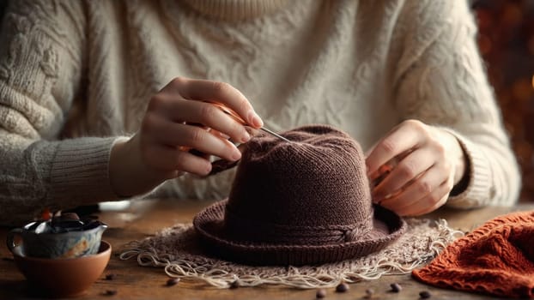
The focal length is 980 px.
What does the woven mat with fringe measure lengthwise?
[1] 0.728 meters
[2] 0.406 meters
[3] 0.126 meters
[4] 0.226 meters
2
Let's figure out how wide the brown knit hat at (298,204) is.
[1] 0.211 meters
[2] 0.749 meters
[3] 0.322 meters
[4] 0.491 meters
1
